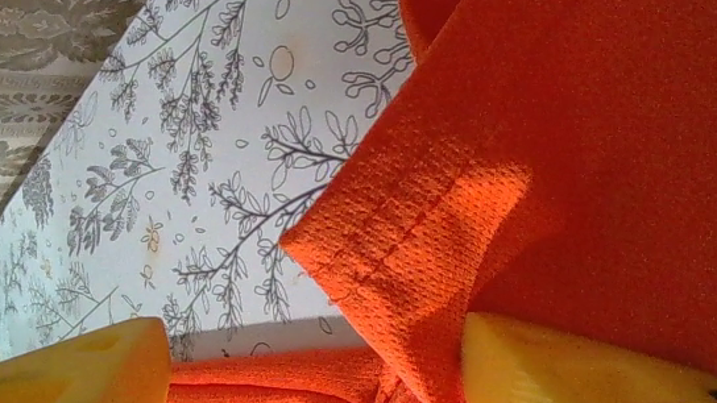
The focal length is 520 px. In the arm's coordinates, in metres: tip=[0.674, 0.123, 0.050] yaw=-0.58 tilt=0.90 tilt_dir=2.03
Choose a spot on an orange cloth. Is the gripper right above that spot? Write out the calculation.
Orange cloth: at (538, 179)
Going straight down, the gripper lands at: (398, 308)
Offset right in the picture: about 0.032 m
Offset up in the picture: about 0.030 m
Picture right, in the arm's axes = (cos(yaw), sin(yaw)) = (cos(-0.58), sin(-0.58)) = (0.836, -0.548)
Picture up, in the arm's axes = (-sin(yaw), cos(yaw)) = (0.548, 0.836)
Move = offset right * picture right + offset up * picture up = 0.032 * (0.836, -0.548) + 0.030 * (0.548, 0.836) = (0.043, 0.008) m
Goal = tip + move = (0.674, 0.123) + (0.043, 0.008) = (0.717, 0.131) m
Distance to move = sqrt(0.043^2 + 0.008^2) = 0.044 m
Lined up (within 0.02 m)? 0.044 >= 0.02, so no
